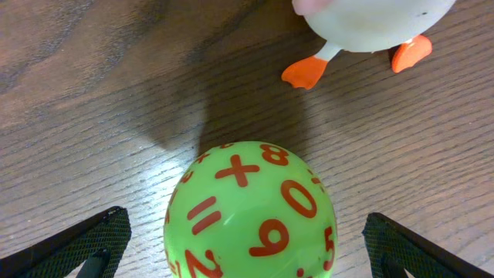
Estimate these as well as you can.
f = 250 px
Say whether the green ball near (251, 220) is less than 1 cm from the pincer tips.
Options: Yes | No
No
